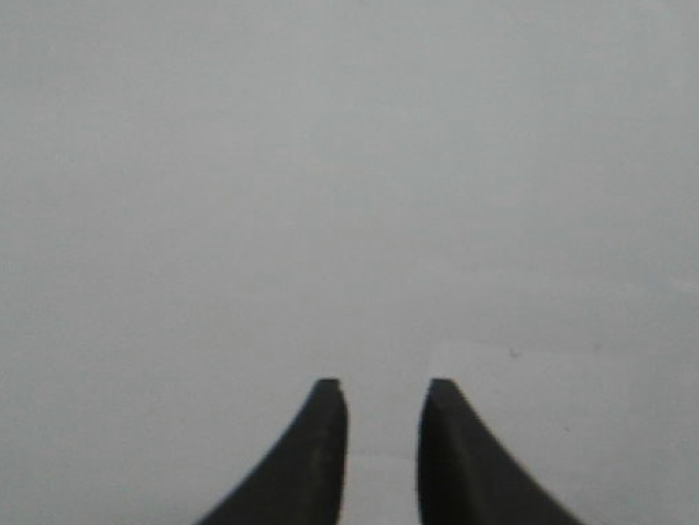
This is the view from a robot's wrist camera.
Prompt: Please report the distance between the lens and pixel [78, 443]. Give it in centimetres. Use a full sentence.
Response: Along the camera's viewing axis, pixel [78, 443] is 27 centimetres out.

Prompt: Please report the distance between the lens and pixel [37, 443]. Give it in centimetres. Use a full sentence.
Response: Along the camera's viewing axis, pixel [37, 443] is 27 centimetres out.

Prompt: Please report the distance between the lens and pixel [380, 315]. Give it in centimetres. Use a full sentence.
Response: Along the camera's viewing axis, pixel [380, 315] is 27 centimetres out.

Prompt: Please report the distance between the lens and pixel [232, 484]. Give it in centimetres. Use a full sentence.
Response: Along the camera's viewing axis, pixel [232, 484] is 27 centimetres out.

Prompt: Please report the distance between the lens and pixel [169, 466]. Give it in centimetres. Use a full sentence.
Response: Along the camera's viewing axis, pixel [169, 466] is 27 centimetres out.

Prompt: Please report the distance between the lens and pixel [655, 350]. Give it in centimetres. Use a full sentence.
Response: Along the camera's viewing axis, pixel [655, 350] is 26 centimetres out.

